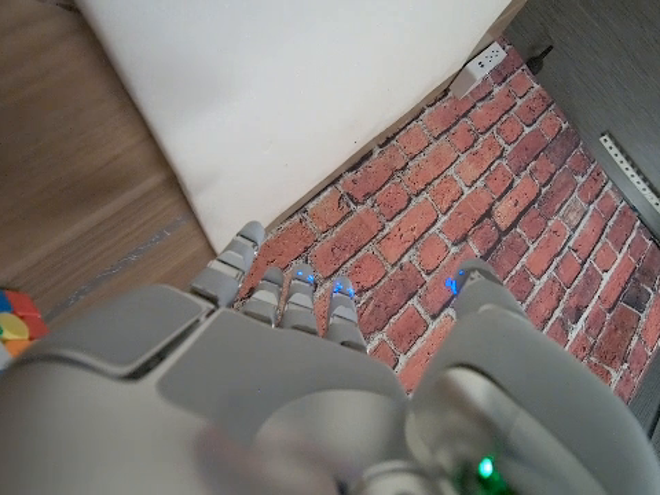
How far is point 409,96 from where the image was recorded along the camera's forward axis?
0.524 m

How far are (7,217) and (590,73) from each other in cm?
223.1

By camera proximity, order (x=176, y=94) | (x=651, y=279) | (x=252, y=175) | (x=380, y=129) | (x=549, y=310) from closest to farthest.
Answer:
(x=176, y=94), (x=252, y=175), (x=380, y=129), (x=549, y=310), (x=651, y=279)

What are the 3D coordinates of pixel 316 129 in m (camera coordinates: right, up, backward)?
(-0.014, 0.118, -0.338)

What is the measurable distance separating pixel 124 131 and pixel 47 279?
0.130 meters

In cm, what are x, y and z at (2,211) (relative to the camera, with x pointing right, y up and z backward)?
(-16.5, 1.7, -15.7)

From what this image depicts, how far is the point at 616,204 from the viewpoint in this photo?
890 millimetres

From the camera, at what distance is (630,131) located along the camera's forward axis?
1.572 meters

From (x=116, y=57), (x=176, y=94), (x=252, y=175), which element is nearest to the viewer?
(x=116, y=57)

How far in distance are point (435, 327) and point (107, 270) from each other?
562 mm

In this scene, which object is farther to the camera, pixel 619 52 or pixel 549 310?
pixel 619 52

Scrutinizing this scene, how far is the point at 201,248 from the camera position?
39.2 centimetres

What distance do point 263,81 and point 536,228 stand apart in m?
0.808

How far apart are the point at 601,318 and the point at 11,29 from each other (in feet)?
3.472

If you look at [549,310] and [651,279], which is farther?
[651,279]

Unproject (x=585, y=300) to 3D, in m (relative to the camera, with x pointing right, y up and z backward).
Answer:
(0.646, -0.125, -0.762)

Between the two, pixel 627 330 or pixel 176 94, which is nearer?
pixel 176 94

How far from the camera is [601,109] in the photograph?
64.05 inches

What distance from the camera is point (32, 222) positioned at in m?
0.175

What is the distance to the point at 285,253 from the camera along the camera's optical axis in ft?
1.923

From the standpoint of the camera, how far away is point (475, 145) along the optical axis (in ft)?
2.606

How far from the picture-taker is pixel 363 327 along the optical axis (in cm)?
58.6

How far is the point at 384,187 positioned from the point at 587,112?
1717 mm
